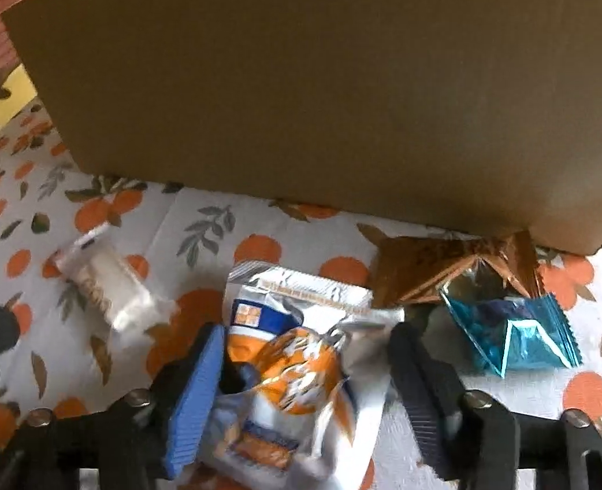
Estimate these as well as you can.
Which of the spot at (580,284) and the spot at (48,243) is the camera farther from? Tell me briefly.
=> The spot at (48,243) lies farther out.
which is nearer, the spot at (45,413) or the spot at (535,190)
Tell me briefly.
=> The nearer one is the spot at (45,413).
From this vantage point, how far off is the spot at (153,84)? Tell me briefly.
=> 123mm.
